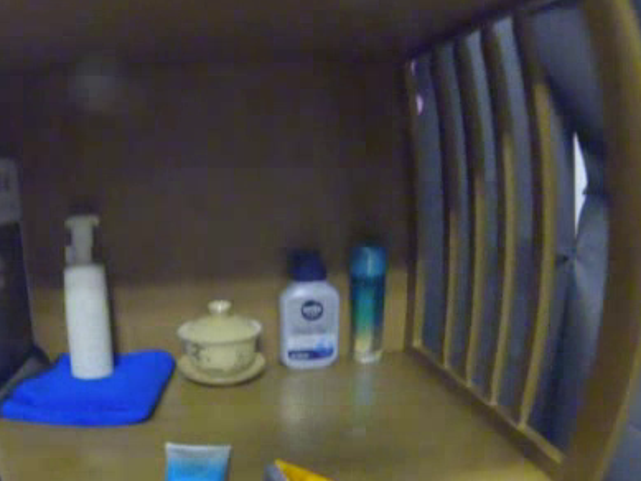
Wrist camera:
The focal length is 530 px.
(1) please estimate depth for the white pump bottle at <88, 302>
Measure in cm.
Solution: about 48.6 centimetres
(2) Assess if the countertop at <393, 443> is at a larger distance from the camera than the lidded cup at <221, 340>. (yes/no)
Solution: no
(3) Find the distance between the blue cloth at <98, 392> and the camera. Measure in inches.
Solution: about 16.9 inches
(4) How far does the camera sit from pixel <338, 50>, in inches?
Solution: about 19.8 inches
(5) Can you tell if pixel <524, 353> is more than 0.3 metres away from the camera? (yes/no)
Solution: yes
